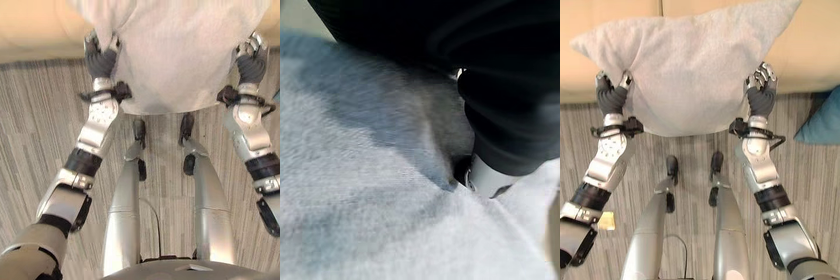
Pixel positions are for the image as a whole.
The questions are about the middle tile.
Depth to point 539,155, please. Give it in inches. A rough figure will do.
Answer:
4in
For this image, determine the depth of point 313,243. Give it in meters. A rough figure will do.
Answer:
0.09m
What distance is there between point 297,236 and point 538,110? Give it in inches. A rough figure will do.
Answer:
5in
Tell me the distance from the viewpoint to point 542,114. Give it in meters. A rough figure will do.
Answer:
0.07m
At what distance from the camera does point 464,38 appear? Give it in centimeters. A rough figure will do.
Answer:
8cm
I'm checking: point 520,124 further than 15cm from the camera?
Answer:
Nope
